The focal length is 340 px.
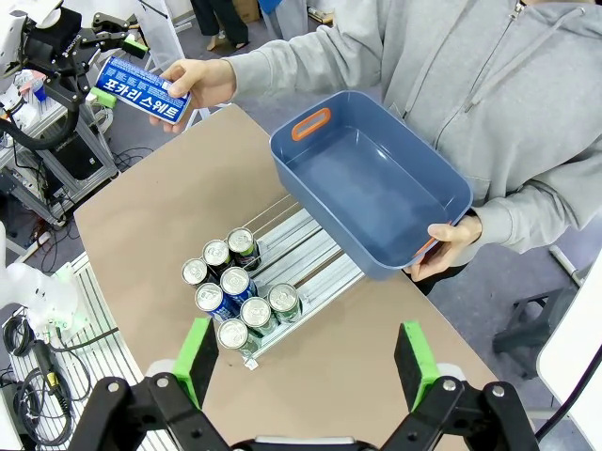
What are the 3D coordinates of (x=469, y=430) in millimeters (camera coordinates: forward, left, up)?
(86, -54, -63)

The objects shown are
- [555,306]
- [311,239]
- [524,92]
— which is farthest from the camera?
[555,306]

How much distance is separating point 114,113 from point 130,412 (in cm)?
277.1

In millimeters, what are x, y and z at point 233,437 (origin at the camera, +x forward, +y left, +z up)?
(590, 135, -413)

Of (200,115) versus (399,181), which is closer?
(399,181)

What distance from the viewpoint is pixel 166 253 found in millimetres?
773

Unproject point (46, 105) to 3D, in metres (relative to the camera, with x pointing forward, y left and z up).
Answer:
(1.260, 1.263, 0.635)

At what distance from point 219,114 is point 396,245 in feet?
2.29

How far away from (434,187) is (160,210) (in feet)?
2.15

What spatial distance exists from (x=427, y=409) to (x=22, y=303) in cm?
98.2

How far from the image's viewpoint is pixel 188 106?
451mm

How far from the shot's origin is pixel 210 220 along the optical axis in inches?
31.62

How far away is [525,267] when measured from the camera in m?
1.59

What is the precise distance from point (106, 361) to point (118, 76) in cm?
76.6

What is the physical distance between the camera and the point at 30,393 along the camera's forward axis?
2.346ft

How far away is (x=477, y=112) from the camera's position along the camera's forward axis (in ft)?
1.43

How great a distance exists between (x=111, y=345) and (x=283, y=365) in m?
0.52

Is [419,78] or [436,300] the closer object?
[419,78]

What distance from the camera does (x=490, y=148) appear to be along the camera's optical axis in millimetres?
459

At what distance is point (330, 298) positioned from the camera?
2.285 ft

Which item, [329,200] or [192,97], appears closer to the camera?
[192,97]

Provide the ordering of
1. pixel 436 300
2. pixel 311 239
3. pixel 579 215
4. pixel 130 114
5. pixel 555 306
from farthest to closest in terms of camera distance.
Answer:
pixel 130 114, pixel 436 300, pixel 555 306, pixel 311 239, pixel 579 215

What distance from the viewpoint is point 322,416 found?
0.60m
